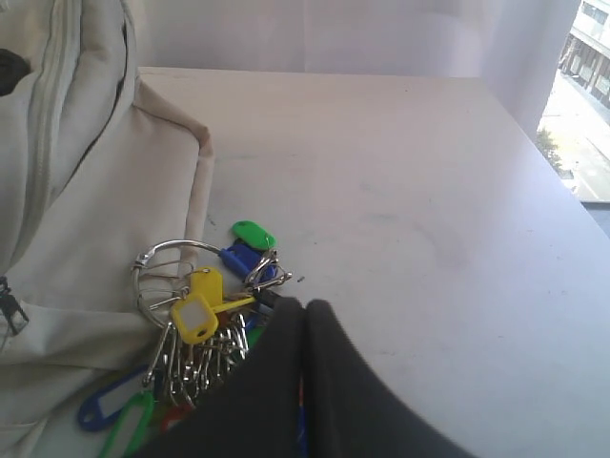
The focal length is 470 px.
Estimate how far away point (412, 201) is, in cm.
43.9
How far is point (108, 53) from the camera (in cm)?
24.5
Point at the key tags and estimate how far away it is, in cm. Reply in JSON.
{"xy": [206, 315], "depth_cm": 27.7}
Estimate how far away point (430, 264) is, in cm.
37.0
